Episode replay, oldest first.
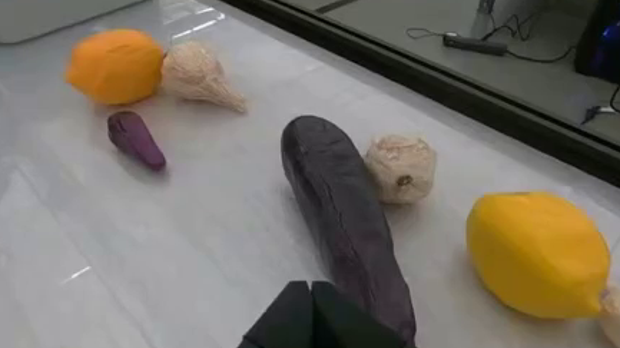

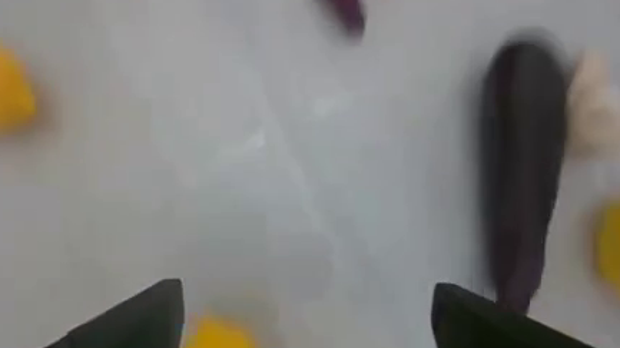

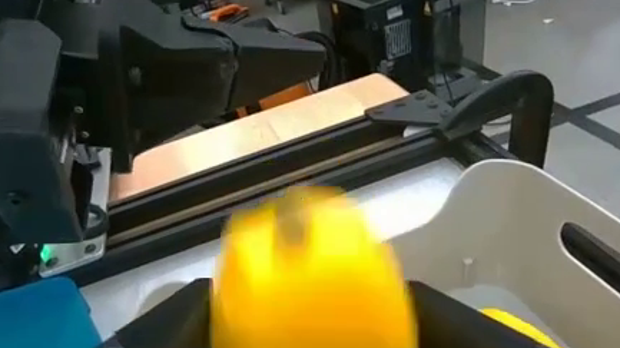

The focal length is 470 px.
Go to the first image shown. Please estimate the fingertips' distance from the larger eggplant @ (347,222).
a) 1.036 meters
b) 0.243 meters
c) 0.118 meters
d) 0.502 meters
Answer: c
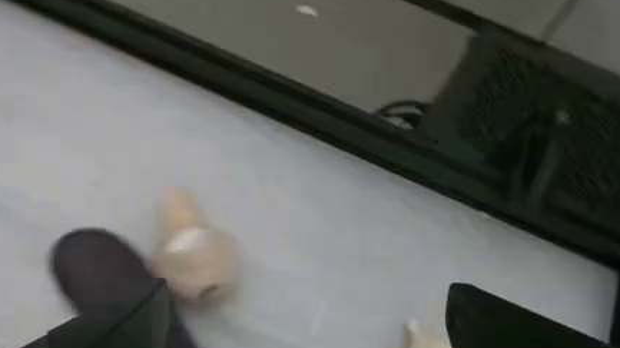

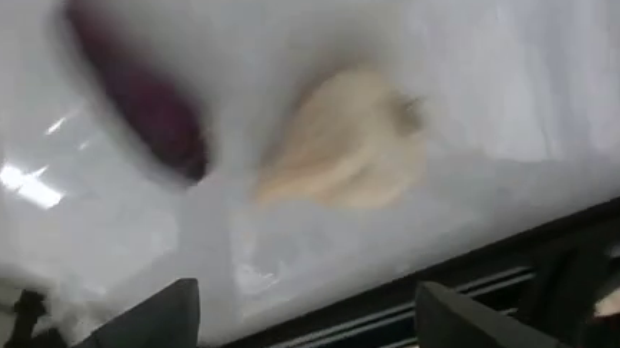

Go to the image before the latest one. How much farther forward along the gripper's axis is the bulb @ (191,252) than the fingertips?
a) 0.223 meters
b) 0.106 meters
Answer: b
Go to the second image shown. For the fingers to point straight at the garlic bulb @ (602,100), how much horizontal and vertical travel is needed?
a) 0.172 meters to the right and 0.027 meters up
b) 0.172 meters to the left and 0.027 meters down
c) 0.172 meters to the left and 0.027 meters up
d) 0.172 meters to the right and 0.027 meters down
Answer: a
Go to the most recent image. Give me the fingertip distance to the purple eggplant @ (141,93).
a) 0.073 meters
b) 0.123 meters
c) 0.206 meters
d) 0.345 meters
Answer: a
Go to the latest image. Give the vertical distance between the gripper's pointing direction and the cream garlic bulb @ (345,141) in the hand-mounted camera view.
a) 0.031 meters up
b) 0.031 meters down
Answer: a
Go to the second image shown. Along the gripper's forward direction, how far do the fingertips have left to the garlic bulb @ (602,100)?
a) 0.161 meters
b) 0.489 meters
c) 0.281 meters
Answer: a
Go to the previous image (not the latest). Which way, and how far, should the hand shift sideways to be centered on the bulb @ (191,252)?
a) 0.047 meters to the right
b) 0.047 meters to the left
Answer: b
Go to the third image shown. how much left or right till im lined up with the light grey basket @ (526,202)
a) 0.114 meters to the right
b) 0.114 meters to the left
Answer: a
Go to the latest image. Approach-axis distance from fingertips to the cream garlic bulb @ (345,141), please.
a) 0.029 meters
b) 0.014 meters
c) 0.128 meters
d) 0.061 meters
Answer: a
